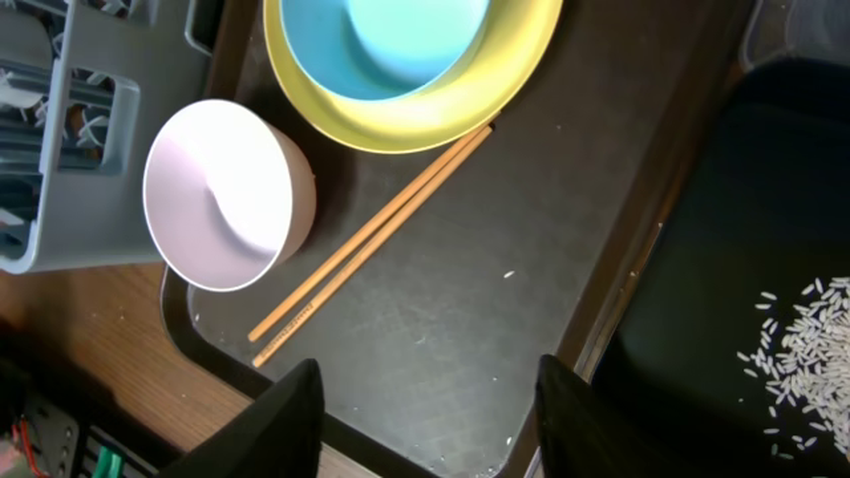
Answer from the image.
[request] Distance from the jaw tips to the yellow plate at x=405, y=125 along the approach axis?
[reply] 199 millimetres.
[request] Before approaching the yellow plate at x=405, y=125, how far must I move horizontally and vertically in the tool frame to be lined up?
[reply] 11 millimetres to the left; 23 millimetres up.
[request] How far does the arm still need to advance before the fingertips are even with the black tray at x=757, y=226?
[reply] 128 millimetres.
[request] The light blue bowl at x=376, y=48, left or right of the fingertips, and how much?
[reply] 29 millimetres to the left.
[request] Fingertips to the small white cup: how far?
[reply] 265 millimetres.
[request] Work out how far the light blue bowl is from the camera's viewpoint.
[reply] 270 millimetres.
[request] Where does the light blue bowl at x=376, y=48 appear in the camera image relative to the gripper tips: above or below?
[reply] Above.
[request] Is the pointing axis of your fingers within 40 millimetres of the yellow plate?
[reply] Yes.
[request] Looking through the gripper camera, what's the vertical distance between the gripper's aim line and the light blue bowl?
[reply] 67 millimetres up.
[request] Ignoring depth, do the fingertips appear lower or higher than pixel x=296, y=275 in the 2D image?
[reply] Lower.
